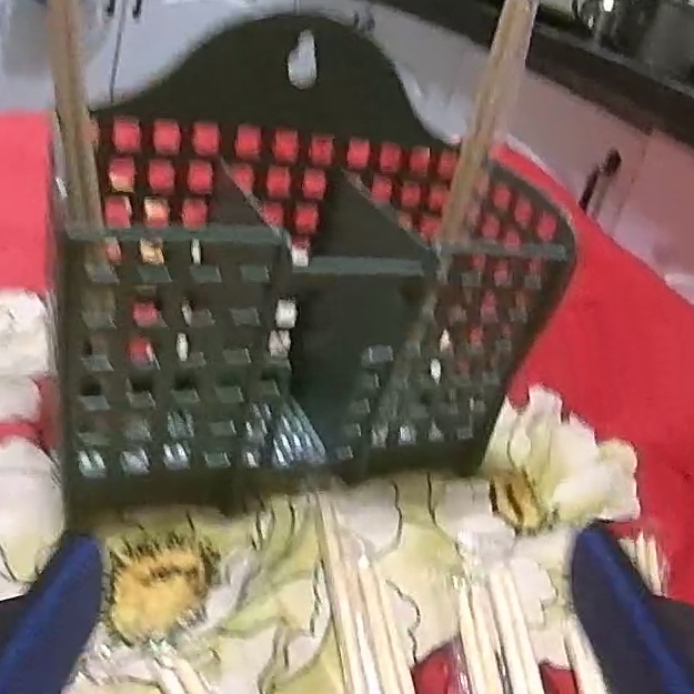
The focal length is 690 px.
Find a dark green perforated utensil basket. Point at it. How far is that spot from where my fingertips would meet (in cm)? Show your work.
Where the fingertips would meet: pixel (325, 545), depth ≈ 13.1 cm
Dark green perforated utensil basket: pixel (262, 323), depth ≈ 19.8 cm
Ahead = object depth − fingertip depth = 19.8 − 13.1 = 6.7 cm
Right of the fingertips ≈ -1.8 cm
Down from the fingertips ≈ -4.7 cm
Distance = √(ahead² + right² + down²) = √(6.7² + (-1.8)² + (-4.7)²) = 8.4 cm
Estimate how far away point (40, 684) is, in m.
0.084
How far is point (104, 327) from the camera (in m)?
0.178
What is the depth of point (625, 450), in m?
0.310
